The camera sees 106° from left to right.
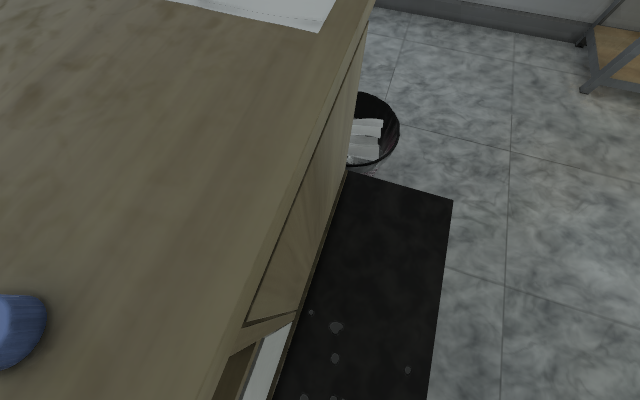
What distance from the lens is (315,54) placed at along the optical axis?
0.616 feet

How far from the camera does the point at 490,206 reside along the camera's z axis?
988 millimetres

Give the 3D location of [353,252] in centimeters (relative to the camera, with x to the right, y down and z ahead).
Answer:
(7.2, 11.4, 52.5)

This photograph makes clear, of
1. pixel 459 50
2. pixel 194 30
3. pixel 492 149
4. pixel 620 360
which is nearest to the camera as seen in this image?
pixel 194 30

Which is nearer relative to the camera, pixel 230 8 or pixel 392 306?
pixel 230 8

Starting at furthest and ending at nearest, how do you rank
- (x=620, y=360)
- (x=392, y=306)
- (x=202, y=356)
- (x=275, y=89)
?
(x=620, y=360), (x=392, y=306), (x=275, y=89), (x=202, y=356)

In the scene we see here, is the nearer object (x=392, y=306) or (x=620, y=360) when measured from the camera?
(x=392, y=306)

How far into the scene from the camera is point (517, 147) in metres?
1.097

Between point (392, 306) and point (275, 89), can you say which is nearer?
point (275, 89)

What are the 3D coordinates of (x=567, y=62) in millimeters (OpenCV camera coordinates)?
(1328, -738, 1303)

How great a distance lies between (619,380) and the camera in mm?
757

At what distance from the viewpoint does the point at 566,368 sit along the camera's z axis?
0.771m

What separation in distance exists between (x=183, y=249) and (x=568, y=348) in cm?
119.5

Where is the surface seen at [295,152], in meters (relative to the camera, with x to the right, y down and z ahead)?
(-0.015, -0.030, 0.153)

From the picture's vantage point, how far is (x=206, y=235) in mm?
133

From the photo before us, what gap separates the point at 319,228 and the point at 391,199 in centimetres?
23.4

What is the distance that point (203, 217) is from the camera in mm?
137

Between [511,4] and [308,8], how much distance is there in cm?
175.9

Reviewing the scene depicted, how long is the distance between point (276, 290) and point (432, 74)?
144.2 centimetres

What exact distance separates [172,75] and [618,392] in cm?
135.6

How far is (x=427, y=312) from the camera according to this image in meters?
0.478

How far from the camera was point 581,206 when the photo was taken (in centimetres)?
98.3

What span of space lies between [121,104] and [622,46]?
6.735 ft
